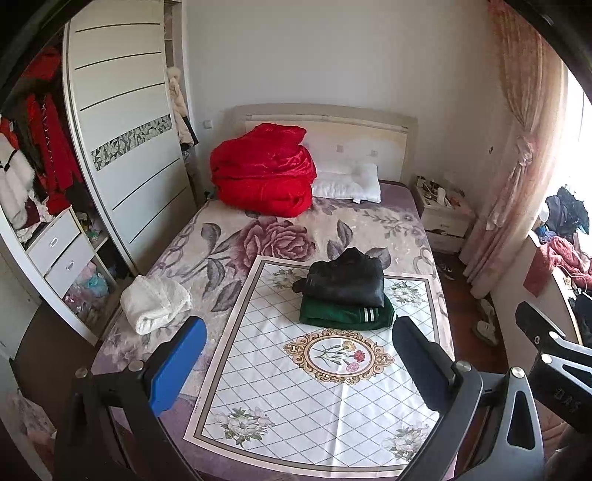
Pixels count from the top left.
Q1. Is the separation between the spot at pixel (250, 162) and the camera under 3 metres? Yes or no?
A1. yes

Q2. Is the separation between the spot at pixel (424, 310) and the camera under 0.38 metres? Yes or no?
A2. no

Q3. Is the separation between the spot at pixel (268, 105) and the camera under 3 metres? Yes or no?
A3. yes

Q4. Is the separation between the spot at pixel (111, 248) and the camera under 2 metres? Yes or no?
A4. yes

